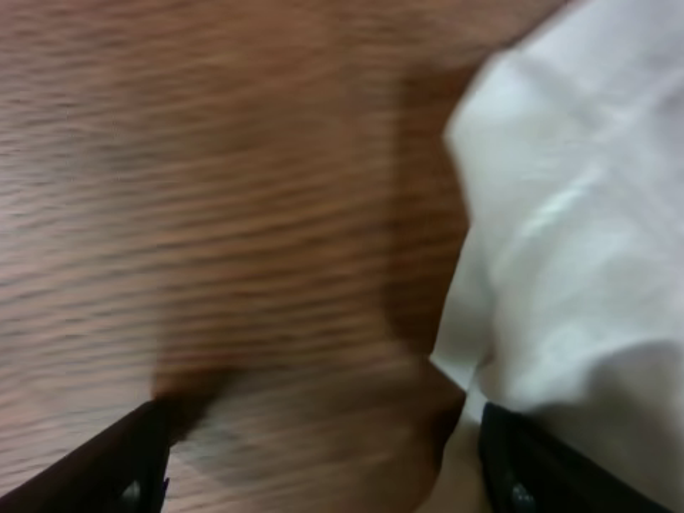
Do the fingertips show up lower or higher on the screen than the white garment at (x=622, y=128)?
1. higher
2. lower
2. lower
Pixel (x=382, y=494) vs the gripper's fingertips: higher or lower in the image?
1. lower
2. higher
1. lower
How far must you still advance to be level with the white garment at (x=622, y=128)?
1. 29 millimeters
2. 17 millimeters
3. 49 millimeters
2. 17 millimeters
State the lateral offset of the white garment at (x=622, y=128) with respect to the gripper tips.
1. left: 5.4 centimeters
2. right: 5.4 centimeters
2. right: 5.4 centimeters
